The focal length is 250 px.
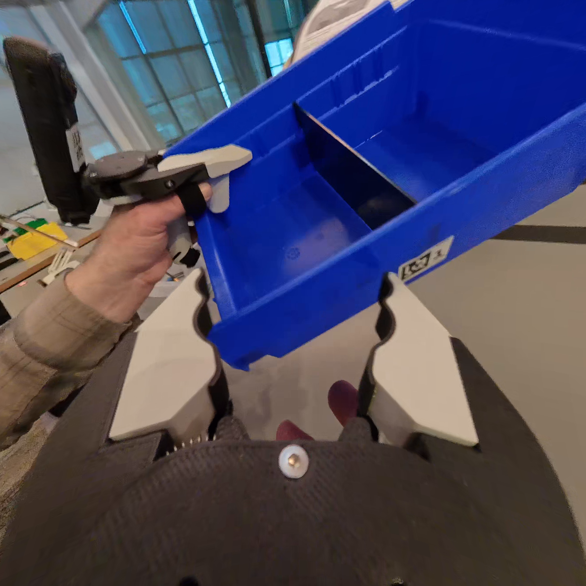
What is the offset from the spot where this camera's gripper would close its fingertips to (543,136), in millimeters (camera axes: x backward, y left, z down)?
(45, -109, -54)

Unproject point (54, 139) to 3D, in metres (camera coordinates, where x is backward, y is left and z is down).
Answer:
(-0.186, 0.180, -0.116)

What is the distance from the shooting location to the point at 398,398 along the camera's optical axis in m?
0.065

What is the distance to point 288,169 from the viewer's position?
0.280 metres

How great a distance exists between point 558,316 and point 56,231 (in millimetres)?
2344

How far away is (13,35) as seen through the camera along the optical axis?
3.305 meters

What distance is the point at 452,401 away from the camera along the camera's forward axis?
65 millimetres

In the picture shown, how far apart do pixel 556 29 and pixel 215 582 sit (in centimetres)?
29.4

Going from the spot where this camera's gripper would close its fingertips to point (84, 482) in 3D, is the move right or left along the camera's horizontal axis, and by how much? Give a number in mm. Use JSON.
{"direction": "left", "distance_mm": 42}

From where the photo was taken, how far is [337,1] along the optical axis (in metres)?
0.471

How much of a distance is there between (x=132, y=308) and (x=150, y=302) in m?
0.341

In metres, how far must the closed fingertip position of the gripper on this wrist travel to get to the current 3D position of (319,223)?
0.124

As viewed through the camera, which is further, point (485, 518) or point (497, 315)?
point (497, 315)

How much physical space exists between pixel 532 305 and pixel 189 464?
0.392 metres

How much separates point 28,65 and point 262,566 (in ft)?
0.918

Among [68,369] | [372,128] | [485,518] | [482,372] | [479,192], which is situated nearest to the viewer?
[485,518]

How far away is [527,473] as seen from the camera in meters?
0.052

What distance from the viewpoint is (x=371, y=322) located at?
342mm

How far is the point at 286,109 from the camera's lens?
244 millimetres

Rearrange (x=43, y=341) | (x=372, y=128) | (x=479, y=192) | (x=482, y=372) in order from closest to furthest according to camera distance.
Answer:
(x=482, y=372) → (x=479, y=192) → (x=43, y=341) → (x=372, y=128)

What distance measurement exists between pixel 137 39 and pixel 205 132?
6.457 meters

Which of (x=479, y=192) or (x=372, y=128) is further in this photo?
(x=372, y=128)

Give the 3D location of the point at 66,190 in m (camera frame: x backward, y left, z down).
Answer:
(-0.209, 0.192, -0.087)

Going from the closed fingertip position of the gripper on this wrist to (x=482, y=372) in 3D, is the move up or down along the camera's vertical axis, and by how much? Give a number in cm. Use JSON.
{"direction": "down", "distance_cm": 3.9}

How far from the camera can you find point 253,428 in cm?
28.0

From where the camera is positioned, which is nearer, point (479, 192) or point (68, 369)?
point (479, 192)

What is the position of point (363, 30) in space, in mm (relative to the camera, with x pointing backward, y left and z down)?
(-223, -64, -238)
